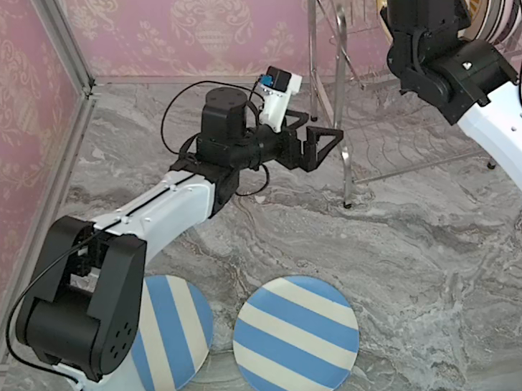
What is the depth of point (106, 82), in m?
1.266
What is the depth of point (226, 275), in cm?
93.9
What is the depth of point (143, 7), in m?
1.120
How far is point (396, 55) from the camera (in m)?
0.601
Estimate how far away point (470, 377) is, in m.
0.829
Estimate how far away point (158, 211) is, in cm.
57.6
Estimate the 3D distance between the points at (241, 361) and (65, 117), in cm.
71.1
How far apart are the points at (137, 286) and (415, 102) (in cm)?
82.2
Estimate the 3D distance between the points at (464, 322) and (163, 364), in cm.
49.1
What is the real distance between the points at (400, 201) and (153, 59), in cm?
65.2
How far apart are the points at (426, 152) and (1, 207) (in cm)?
81.6
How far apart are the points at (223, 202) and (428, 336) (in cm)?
42.1
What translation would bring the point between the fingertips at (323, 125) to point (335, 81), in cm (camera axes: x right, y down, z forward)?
1.9, -7.2, -1.9
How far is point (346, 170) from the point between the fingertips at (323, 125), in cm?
11.0
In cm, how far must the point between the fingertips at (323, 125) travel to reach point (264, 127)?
11.6
